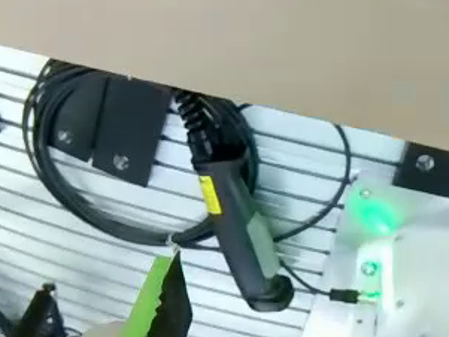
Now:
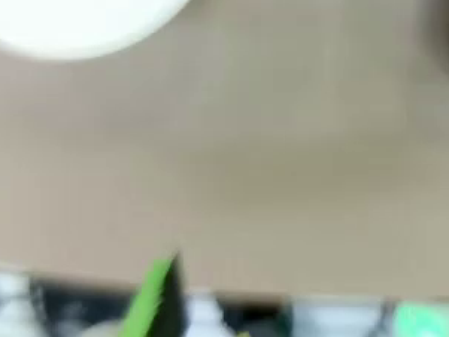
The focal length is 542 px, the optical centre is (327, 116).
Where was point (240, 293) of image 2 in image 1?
[194, 86]
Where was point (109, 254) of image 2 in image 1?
[92, 36]
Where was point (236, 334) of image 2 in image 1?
[200, 176]
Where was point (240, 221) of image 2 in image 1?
[202, 15]
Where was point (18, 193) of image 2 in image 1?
out of view
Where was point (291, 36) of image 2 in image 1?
out of view
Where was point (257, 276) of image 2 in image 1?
[209, 71]
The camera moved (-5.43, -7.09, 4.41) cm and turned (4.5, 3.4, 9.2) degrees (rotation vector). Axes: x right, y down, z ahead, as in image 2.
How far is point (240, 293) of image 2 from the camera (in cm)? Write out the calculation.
In image 1: (194, 86)
Lens distortion: too large to triangulate
Estimated depth ≈ 27.1 cm
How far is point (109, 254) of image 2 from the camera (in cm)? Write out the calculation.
In image 1: (92, 36)
Lens distortion: too large to triangulate
Estimated depth ≈ 25.8 cm
